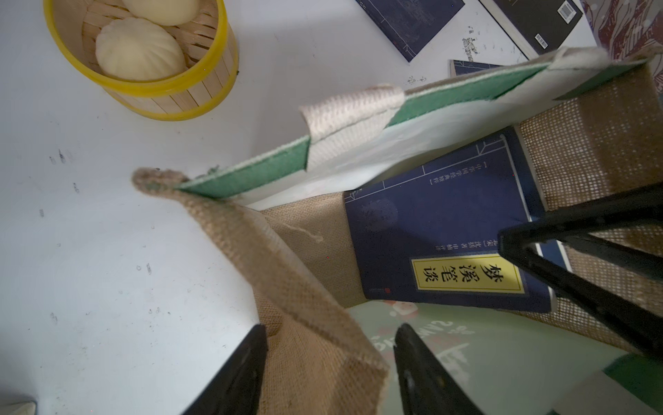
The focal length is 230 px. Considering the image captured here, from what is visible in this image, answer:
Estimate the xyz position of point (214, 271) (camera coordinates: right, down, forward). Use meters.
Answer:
(-0.139, 0.077, 0.282)

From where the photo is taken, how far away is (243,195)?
0.324 feet

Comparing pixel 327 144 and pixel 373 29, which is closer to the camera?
pixel 327 144

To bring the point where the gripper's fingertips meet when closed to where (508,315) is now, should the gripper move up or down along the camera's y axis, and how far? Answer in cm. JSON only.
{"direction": "down", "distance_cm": 3.9}

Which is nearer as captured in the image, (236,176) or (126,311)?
(236,176)

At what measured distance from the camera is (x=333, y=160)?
111mm

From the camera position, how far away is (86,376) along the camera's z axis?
24.9cm

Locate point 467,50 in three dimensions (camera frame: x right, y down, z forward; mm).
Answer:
(231, -240, 391)

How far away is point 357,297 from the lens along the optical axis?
12.11 inches

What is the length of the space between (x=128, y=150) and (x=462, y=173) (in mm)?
368

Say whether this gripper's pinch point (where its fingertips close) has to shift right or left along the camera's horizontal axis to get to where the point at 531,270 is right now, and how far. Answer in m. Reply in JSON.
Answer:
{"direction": "right", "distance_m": 0.107}

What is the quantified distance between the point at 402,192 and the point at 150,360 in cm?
33.1

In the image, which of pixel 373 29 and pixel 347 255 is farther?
pixel 373 29

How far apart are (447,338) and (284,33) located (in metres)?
0.393

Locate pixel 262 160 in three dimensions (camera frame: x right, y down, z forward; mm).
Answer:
(-22, -13, 76)

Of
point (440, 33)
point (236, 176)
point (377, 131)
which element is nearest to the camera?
point (236, 176)

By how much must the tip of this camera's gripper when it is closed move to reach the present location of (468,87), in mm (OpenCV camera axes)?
(58, -96, 3)

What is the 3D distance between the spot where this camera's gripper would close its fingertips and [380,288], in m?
0.206

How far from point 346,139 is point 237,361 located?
0.265 ft

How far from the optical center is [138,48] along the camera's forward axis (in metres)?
0.225

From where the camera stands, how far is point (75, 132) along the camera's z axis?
10.63 inches

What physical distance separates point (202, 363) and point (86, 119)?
11.83 inches

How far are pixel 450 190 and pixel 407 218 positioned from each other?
5.1cm

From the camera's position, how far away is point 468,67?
37.8cm

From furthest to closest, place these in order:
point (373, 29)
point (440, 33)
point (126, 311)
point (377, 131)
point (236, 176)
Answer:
point (440, 33)
point (373, 29)
point (126, 311)
point (377, 131)
point (236, 176)

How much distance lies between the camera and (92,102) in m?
0.276

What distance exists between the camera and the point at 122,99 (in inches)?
10.19
